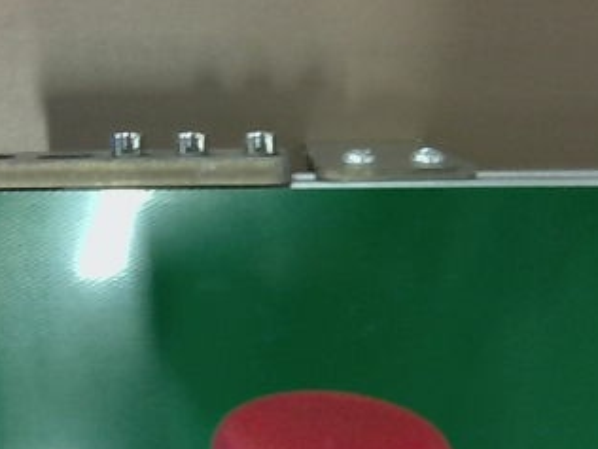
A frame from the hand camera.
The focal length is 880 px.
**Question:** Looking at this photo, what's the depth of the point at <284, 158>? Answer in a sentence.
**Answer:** The distance between the lens and the point at <284, 158> is 183 millimeters.

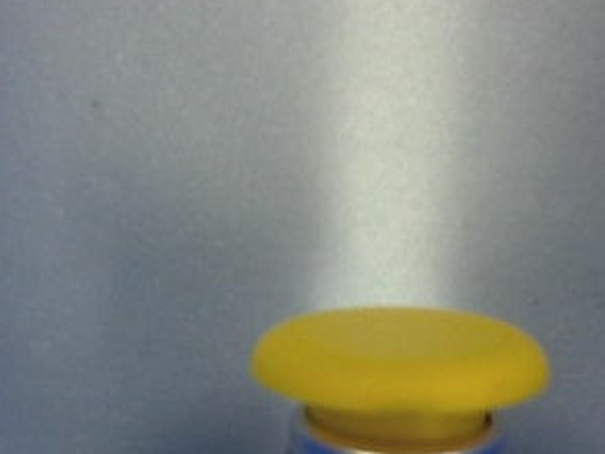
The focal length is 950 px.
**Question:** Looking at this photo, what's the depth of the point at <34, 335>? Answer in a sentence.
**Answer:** The distance between the lens and the point at <34, 335> is 180 millimeters.

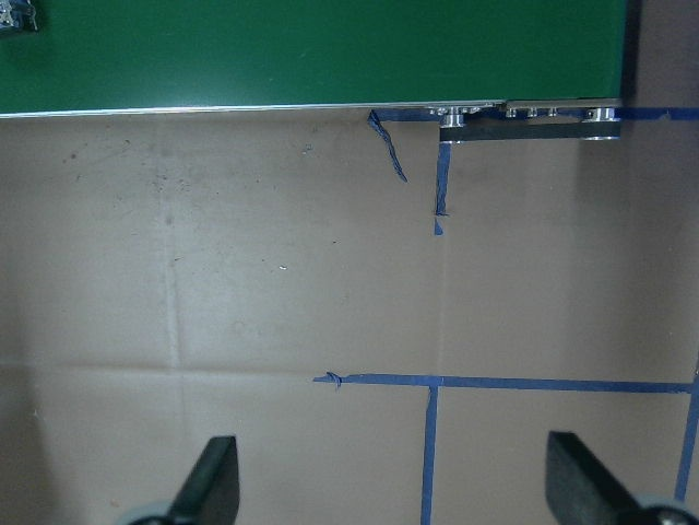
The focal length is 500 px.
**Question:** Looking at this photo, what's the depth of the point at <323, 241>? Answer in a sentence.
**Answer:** The distance between the lens and the point at <323, 241> is 450 millimeters.

